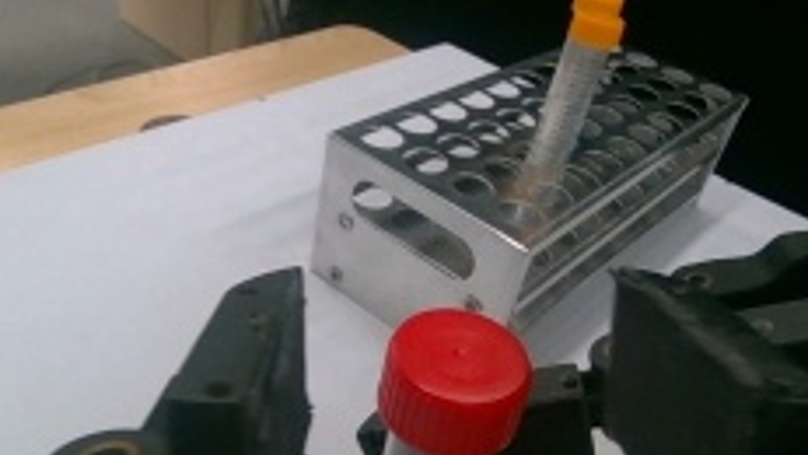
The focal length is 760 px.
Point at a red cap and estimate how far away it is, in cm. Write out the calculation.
Pixel: (456, 376)
Opposite edges: (387, 367), (523, 401)
Size in the image = sqrt((523 - 387)^2 + (401 - 367)^2) = 140 px
True size ≈ 1.9 cm
Depth = focal length * true size / size in the image = 760 * 1.9 / 140 = 10.3 cm
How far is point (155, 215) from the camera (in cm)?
37.9
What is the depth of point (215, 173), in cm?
41.7
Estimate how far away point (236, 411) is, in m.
0.07
